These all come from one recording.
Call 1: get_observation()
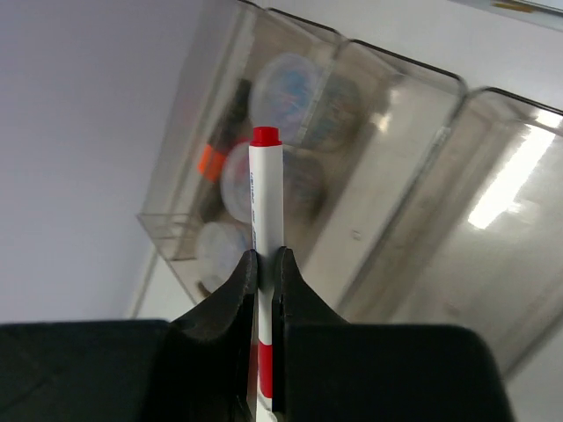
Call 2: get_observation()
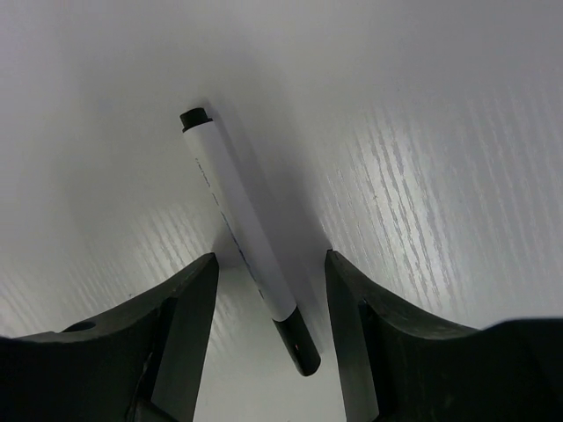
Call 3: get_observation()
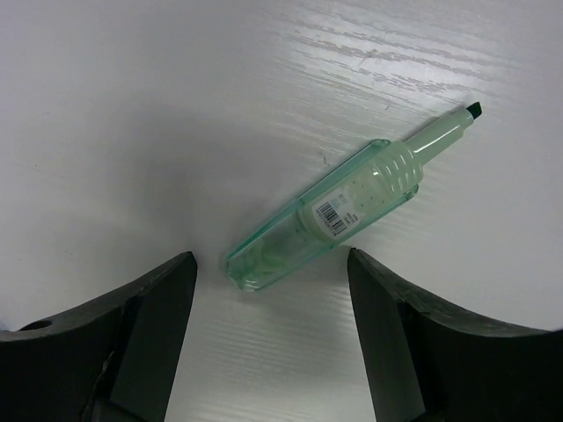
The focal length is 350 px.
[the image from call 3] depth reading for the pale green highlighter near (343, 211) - 5.3 inches
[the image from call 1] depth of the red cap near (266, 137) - 5.2 inches
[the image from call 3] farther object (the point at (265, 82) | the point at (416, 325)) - the point at (265, 82)
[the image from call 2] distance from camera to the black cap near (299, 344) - 6.0 inches
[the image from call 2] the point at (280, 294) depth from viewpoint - 5.8 inches
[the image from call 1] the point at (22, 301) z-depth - 16.7 inches
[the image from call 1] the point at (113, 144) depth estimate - 14.9 inches
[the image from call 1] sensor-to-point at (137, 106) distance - 14.5 inches
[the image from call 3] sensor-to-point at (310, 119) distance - 5.4 inches
